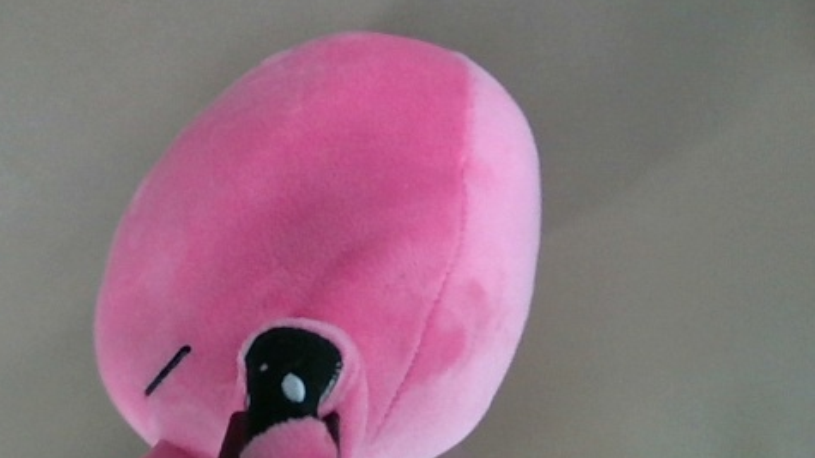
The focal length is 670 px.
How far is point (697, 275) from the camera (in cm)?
38.3
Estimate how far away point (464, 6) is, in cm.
33.5
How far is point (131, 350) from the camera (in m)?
0.195
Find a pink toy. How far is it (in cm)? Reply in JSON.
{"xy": [326, 251], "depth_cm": 17.4}
